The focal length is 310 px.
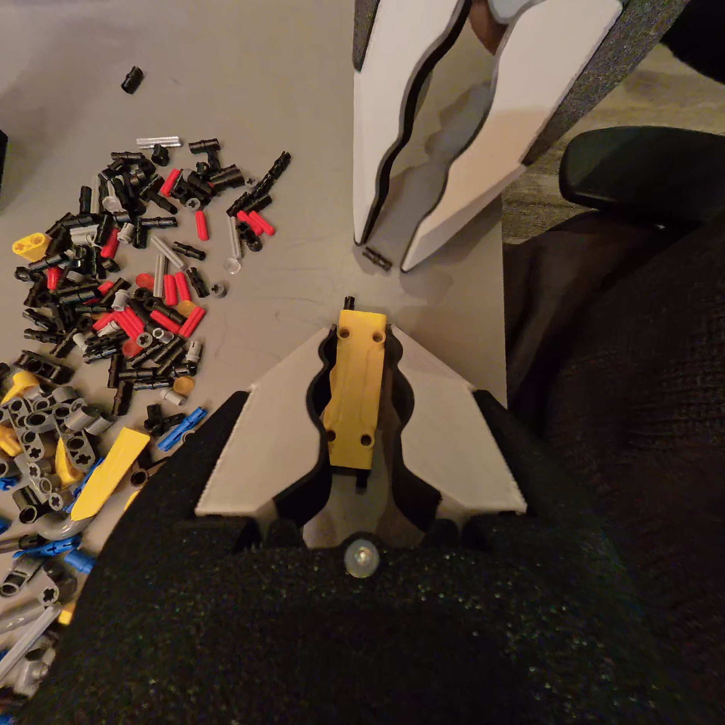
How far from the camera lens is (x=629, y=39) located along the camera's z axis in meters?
0.09

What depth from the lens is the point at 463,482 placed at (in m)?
0.07

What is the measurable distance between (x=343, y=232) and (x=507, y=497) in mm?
148

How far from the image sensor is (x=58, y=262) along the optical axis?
0.15 metres

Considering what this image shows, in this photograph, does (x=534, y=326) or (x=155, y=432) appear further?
(x=534, y=326)

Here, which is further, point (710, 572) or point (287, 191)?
point (287, 191)

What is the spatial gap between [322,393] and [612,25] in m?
0.14

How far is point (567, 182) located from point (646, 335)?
186 millimetres

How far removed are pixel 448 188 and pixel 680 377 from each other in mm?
125

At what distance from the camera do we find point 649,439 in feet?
0.45

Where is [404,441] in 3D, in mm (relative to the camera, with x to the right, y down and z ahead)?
(11, 20, 79)

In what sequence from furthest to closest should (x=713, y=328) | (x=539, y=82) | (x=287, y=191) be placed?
(x=287, y=191), (x=713, y=328), (x=539, y=82)

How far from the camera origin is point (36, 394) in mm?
139

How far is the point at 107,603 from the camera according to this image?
50 millimetres

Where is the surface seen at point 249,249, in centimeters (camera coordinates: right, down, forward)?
(-6.0, -6.0, 16.5)

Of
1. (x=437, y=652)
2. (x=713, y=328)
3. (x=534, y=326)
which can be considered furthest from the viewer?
(x=534, y=326)

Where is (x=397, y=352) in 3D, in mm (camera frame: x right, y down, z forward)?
(14, -4, 120)

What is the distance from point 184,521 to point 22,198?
0.22 meters

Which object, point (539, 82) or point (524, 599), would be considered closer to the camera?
point (524, 599)

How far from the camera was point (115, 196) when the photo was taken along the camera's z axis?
162 mm

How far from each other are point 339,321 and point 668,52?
1.94 metres

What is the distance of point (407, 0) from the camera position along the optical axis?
98mm

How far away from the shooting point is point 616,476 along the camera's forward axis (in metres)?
0.15
